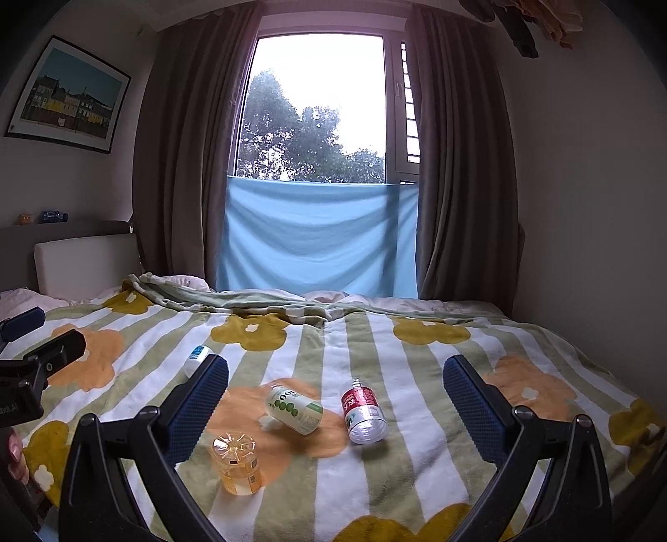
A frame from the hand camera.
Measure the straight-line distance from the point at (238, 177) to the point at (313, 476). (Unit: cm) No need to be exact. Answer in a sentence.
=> The real-world distance between the point at (238, 177) and the point at (313, 476) is approximately 135 cm.
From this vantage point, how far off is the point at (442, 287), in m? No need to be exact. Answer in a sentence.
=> The camera is separated from the point at (442, 287) by 1.21 m.
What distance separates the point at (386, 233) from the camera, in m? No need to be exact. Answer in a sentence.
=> The point at (386, 233) is at a depth of 1.34 m.
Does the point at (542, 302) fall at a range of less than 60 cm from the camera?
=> no
